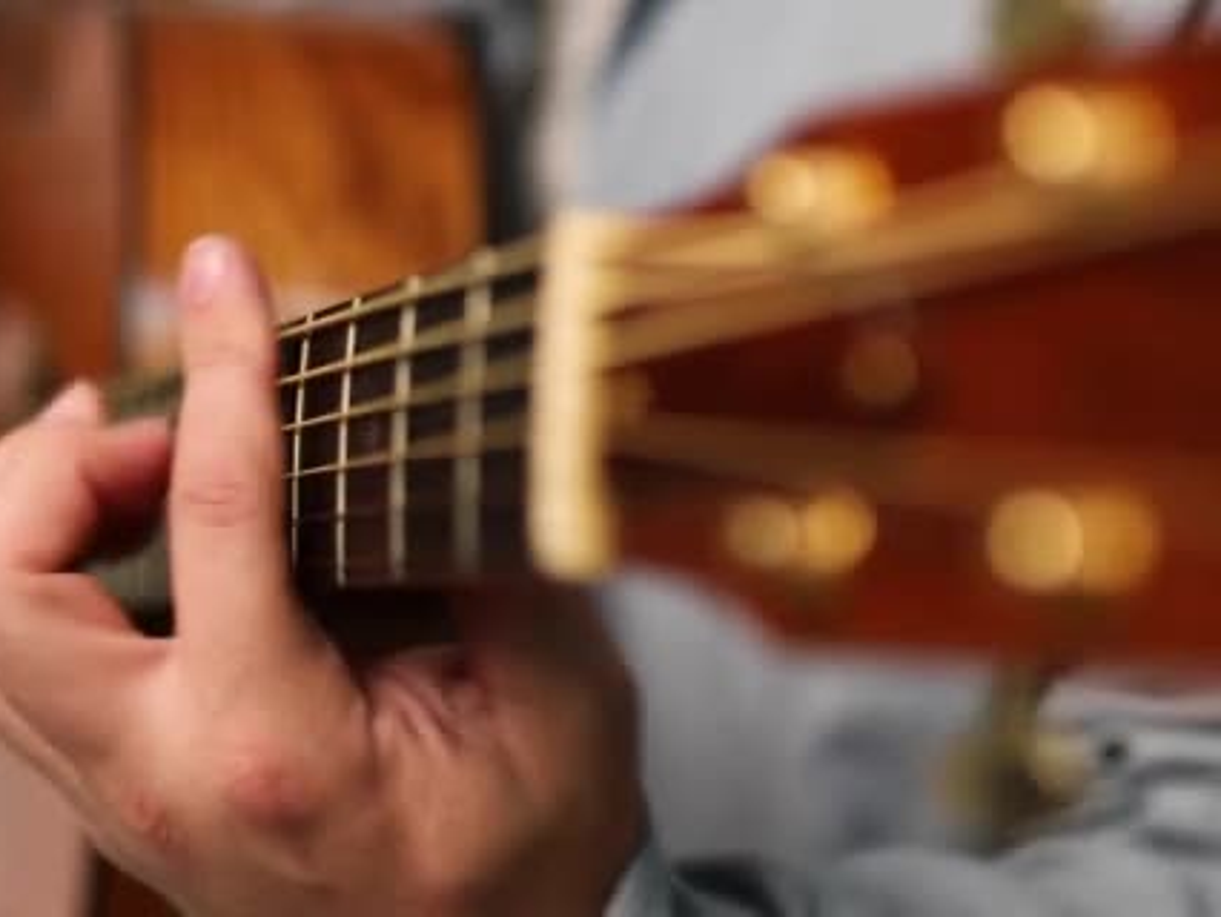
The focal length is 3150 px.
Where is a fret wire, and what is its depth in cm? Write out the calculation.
Location: (471, 428)
Opposite edges: (465, 568), (480, 285)
Size in the image = sqrt((480 - 465)^2 + (568 - 285)^2) = 283 px
Actual size: about 4.2 cm
Distance = focal length * actual size / size in the image = 3150 * 4.2 / 283 = 46.7 cm
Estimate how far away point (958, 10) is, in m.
0.64
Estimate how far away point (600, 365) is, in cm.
44.1
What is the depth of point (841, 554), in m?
0.42
